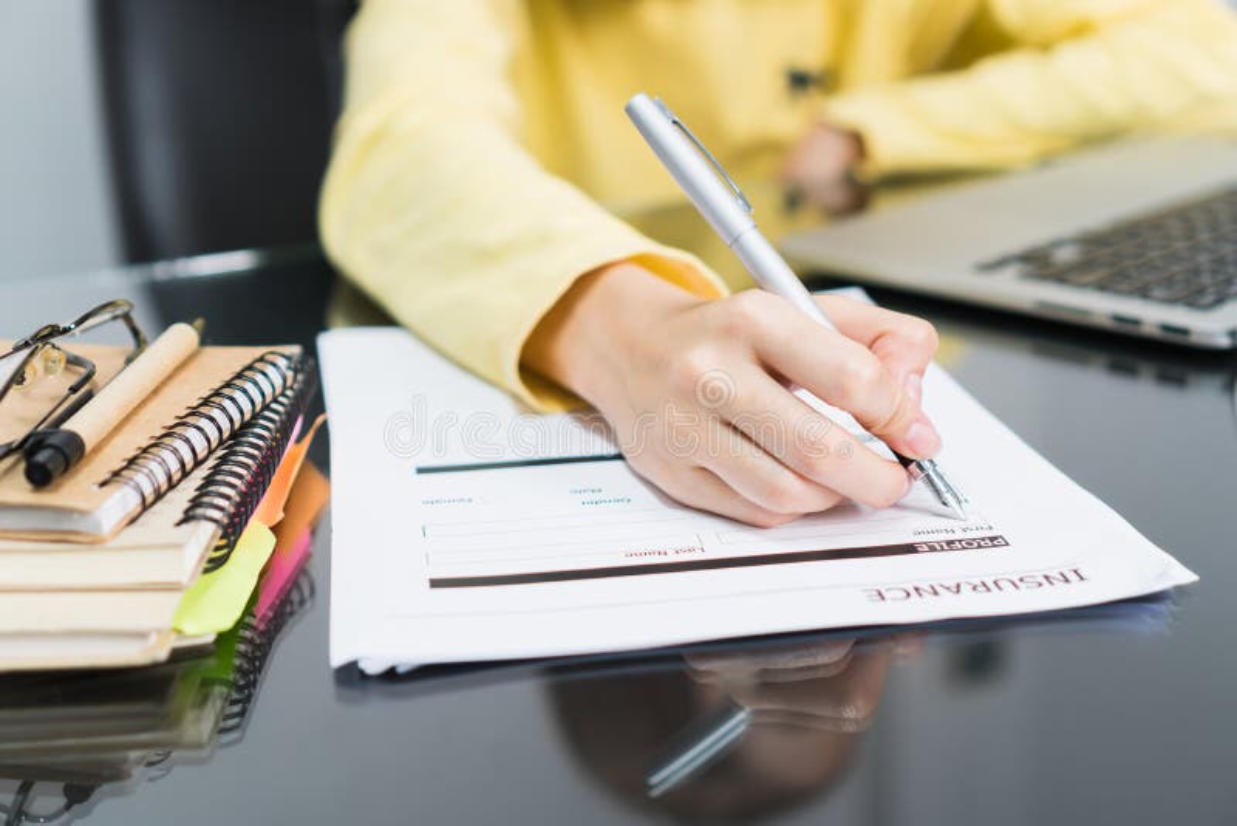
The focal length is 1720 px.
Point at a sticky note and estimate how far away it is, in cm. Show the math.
Pixel: (226, 585)
Edge pixels: (187, 634), (269, 529)
Size in pixels = sqrt((269 - 187)^2 + (634 - 529)^2) = 133 px
Real size ≈ 3.1 cm
Distance = focal length * real size / size in pixels = 1720 * 3.1 / 133 = 40.1 cm
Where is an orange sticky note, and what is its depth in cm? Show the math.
Pixel: (285, 480)
Edge pixels: (262, 523), (323, 415)
Size in pixels = sqrt((323 - 262)^2 + (523 - 415)^2) = 124 px
Real size ≈ 3.2 cm
Distance = focal length * real size / size in pixels = 1720 * 3.2 / 124 = 44.4 cm
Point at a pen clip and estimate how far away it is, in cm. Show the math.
Pixel: (707, 155)
Edge pixels: (656, 98), (753, 211)
Size in pixels = sqrt((753 - 656)^2 + (211 - 98)^2) = 149 px
Real size ≈ 4.0 cm
Distance = focal length * real size / size in pixels = 1720 * 4.0 / 149 = 46.2 cm
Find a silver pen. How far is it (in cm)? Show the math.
Pixel: (749, 238)
Edge pixels: (634, 96), (965, 517)
Size in pixels = sqrt((965 - 634)^2 + (517 - 96)^2) = 536 px
Real size ≈ 14.3 cm
Distance = focal length * real size / size in pixels = 1720 * 14.3 / 536 = 45.9 cm
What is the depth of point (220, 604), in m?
0.394
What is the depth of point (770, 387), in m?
0.427
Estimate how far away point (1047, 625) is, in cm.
39.5
